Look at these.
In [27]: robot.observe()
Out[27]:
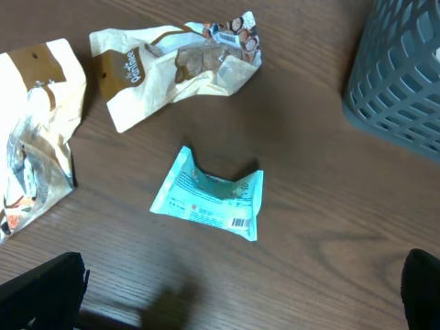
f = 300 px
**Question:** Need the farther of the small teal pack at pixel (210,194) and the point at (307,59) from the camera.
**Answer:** The point at (307,59)

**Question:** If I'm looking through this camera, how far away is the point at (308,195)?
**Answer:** 38.9 centimeters

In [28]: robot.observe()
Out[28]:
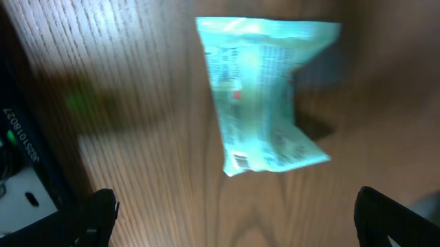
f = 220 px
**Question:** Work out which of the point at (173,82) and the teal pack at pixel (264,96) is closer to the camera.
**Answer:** The teal pack at pixel (264,96)

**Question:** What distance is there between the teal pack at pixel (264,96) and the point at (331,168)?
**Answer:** 13.0 centimeters

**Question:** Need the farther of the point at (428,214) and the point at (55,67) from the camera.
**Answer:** The point at (428,214)

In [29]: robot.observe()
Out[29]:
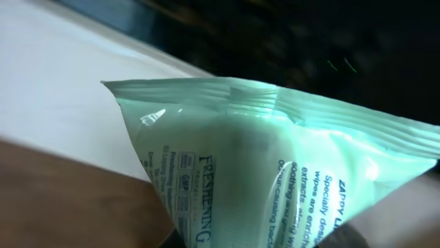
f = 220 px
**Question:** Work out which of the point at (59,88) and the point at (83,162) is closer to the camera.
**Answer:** The point at (59,88)

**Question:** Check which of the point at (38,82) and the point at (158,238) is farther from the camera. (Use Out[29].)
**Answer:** The point at (158,238)

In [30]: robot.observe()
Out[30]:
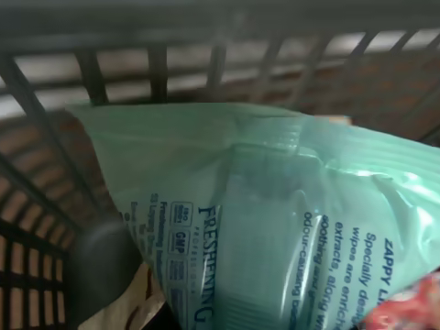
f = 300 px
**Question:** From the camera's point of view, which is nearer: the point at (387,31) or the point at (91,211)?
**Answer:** The point at (387,31)

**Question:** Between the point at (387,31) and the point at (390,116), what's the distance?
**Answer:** 12.7 centimeters

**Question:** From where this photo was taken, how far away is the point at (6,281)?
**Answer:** 19.1 centimeters

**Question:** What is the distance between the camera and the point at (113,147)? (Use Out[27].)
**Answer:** 37.4 centimeters

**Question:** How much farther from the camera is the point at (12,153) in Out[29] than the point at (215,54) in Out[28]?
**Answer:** 40.8 centimeters

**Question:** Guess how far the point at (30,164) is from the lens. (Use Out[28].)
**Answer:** 16.3 centimeters

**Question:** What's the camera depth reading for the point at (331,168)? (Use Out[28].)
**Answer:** 21.7 centimeters

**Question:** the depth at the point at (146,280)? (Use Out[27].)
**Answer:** 34.5 centimeters

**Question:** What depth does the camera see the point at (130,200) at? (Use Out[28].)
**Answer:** 21.9 centimeters

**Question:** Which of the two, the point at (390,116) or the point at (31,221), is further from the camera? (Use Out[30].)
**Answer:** The point at (390,116)

